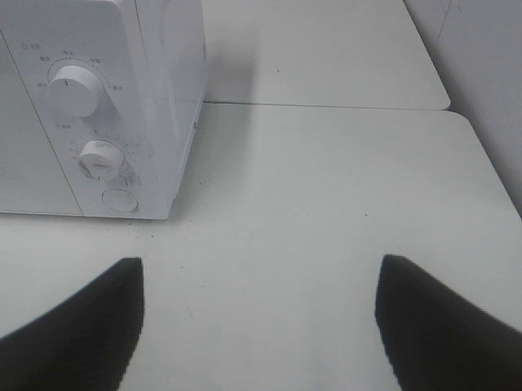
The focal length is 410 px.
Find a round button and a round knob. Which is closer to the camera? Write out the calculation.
Round button: at (122, 201), depth ~ 42.1 cm
Round knob: at (75, 87), depth ~ 30.6 cm
Depths: 30.6 < 42.1
Closer to the camera: round knob
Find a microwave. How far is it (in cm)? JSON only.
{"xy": [103, 76], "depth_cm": 31.7}
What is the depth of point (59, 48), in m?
0.30
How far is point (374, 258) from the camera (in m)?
0.43
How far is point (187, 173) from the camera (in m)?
0.52
